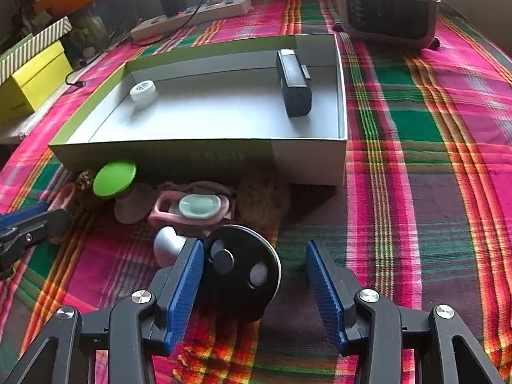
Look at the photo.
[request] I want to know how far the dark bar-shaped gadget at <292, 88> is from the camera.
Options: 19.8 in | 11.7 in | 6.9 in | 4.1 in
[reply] 6.9 in
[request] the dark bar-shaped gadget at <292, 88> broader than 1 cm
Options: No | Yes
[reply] Yes
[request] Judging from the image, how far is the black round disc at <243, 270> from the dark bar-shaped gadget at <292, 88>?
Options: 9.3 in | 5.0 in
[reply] 5.0 in
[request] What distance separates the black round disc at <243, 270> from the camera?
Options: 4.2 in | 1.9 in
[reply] 4.2 in
